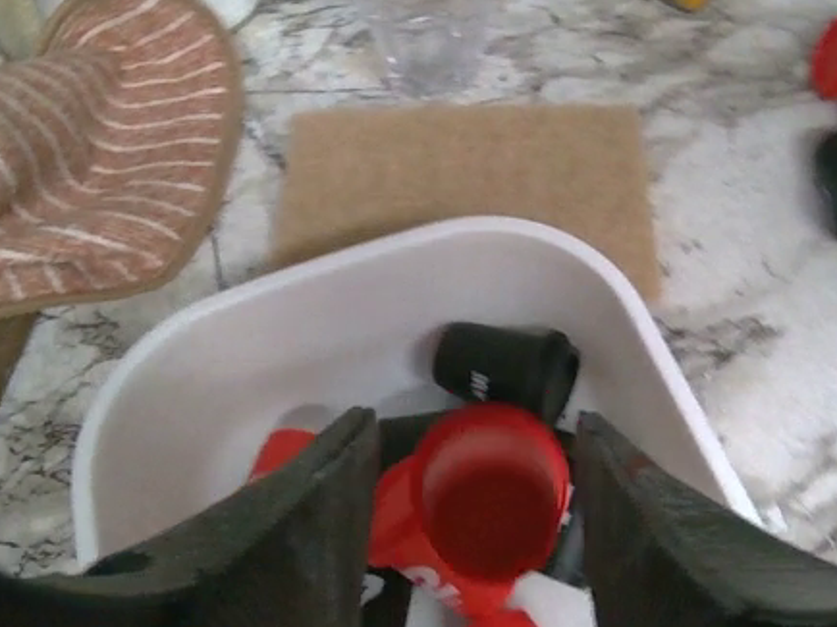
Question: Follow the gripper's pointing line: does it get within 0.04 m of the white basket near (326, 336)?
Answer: nope

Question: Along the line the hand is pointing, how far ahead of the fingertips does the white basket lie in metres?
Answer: approx. 0.075 m

